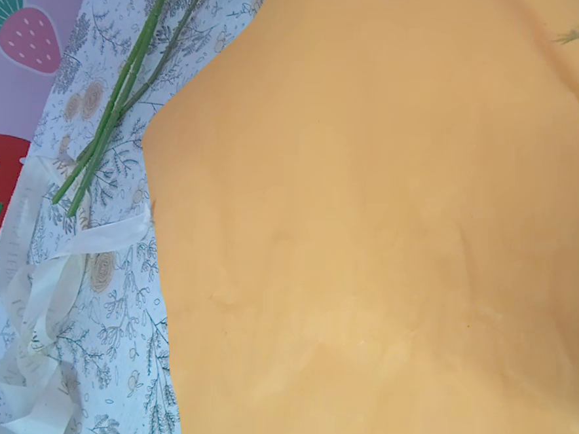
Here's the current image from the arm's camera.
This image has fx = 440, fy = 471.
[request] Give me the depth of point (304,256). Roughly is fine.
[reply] Looks like 25 centimeters.
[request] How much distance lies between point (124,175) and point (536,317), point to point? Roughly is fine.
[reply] Best guess: 35 centimeters.
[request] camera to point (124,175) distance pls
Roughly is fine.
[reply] That's 42 centimeters.
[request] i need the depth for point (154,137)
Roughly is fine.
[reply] 40 centimeters.
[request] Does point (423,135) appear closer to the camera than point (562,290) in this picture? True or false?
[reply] False.
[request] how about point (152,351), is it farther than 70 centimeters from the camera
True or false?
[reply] False.
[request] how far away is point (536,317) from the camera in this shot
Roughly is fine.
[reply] Around 16 centimeters.
